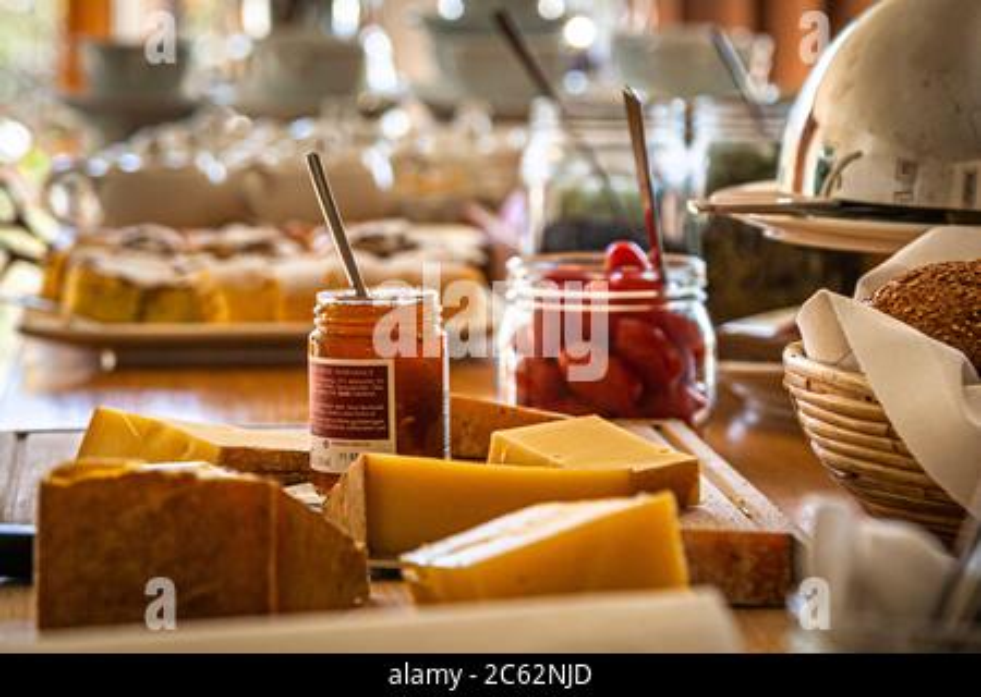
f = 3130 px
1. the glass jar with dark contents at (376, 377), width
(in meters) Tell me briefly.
0.06 meters wide.
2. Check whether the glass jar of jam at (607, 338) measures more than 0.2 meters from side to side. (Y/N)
N.
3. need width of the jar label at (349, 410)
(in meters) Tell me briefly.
Maybe 0.05 meters.
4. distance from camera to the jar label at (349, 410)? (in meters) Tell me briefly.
Looks like 1.39 meters.
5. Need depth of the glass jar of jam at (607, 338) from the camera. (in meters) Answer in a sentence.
That's 1.61 meters.
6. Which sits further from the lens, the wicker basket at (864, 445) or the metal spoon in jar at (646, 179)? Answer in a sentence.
That's the metal spoon in jar.
